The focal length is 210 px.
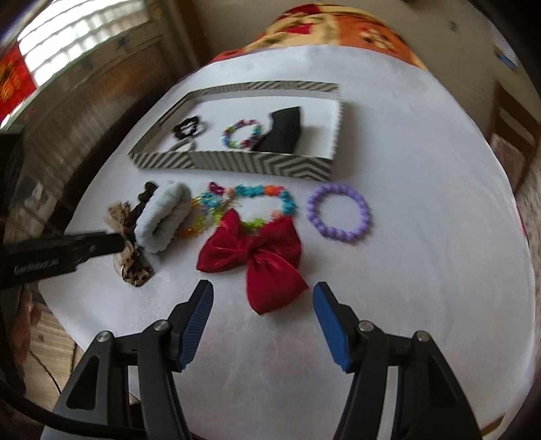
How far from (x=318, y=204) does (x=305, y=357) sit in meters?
0.149

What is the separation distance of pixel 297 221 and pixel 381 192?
0.350ft

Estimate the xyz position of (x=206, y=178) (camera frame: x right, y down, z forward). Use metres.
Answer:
(-0.073, -0.070, 0.262)

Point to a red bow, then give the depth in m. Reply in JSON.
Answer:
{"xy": [257, 257], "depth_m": 0.176}

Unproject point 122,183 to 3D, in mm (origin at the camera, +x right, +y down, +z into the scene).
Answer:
(-252, -86, 309)

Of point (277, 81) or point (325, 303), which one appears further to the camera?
point (277, 81)

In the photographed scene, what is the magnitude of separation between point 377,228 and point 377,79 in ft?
1.253

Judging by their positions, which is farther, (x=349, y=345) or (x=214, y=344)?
(x=214, y=344)

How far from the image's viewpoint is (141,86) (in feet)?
1.586

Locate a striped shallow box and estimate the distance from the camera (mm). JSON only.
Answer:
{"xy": [236, 162], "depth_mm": 238}

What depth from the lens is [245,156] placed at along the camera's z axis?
0.223 metres

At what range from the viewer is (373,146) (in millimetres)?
241

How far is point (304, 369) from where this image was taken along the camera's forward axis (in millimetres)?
140

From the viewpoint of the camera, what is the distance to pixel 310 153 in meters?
0.250

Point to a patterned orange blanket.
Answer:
(338, 30)

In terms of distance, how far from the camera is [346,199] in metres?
0.207

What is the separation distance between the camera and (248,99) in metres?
0.358

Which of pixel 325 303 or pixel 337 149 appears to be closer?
pixel 325 303

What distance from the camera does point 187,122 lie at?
0.336 m

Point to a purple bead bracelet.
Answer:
(338,211)

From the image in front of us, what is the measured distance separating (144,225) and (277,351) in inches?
6.81
